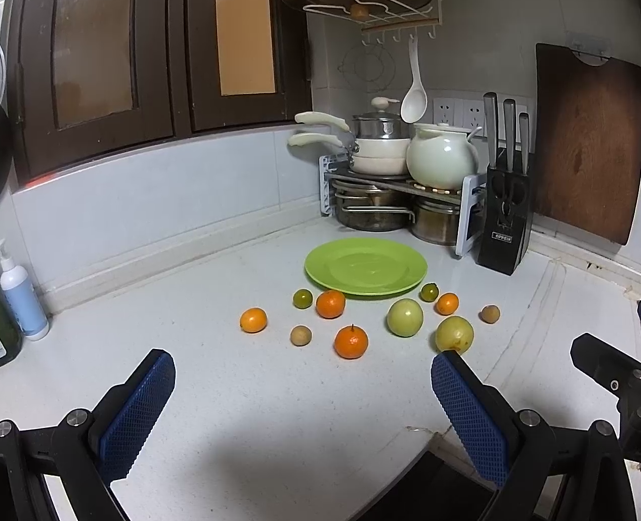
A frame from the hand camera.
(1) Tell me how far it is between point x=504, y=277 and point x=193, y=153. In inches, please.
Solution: 25.9 inches
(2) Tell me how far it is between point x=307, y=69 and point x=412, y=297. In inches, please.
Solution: 26.2 inches
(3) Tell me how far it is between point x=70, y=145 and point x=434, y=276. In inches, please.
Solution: 29.2 inches
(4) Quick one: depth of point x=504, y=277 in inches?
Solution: 20.6 inches
